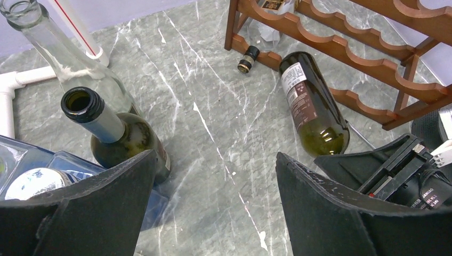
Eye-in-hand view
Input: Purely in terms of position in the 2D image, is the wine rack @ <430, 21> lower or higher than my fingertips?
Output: The wine rack @ <430, 21> is higher in the 2D image.
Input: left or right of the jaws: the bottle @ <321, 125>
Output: Right!
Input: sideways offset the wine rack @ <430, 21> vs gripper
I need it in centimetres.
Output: Looks like 28.5 cm right.
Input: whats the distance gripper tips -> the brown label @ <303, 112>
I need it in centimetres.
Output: approx 25.8 cm
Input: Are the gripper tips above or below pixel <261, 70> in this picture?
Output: In the picture, the gripper tips are below pixel <261, 70>.
